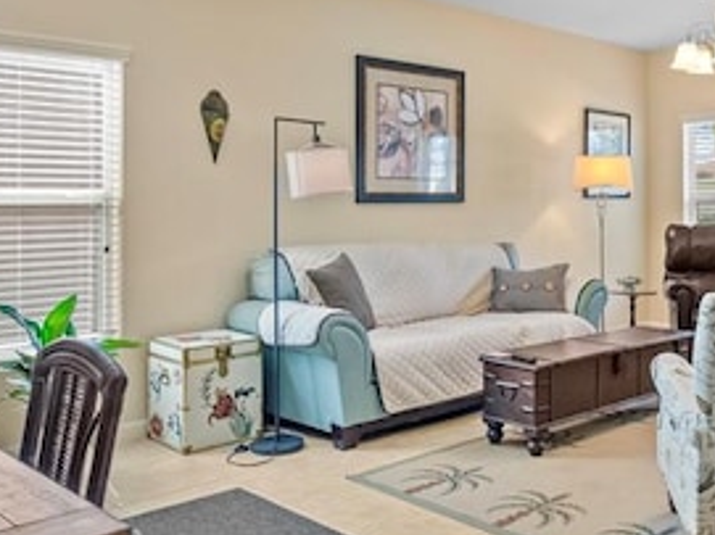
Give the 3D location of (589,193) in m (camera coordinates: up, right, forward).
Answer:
(0.61, 1.92, 6.74)

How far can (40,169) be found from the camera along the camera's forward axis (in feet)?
14.1

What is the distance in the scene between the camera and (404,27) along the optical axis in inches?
221

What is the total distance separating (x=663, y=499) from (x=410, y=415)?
5.26 ft

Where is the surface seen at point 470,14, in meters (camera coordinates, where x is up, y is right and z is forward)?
(1.85, 0.83, 5.98)

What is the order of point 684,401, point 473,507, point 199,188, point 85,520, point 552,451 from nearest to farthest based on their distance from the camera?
point 85,520, point 684,401, point 473,507, point 552,451, point 199,188

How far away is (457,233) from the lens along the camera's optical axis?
6045mm

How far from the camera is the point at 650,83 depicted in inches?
287

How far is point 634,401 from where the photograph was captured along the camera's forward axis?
4546 mm

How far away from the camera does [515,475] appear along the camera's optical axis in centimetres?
374

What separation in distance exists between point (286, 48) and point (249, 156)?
0.69 meters

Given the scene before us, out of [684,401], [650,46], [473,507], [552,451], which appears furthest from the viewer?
[650,46]

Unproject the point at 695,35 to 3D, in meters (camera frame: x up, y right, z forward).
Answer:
(1.08, 1.57, 3.67)

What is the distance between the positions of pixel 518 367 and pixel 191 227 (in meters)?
1.92

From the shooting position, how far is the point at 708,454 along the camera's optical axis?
96.1 inches

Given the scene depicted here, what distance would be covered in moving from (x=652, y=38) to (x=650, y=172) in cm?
127

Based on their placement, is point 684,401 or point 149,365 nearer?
point 684,401

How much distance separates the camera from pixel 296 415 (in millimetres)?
4631

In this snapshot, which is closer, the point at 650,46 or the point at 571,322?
the point at 571,322

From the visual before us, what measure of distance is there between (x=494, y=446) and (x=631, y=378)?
92 centimetres

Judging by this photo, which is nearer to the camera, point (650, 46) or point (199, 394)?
point (199, 394)

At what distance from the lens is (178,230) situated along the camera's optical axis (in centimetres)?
473

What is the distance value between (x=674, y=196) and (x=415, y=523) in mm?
4924
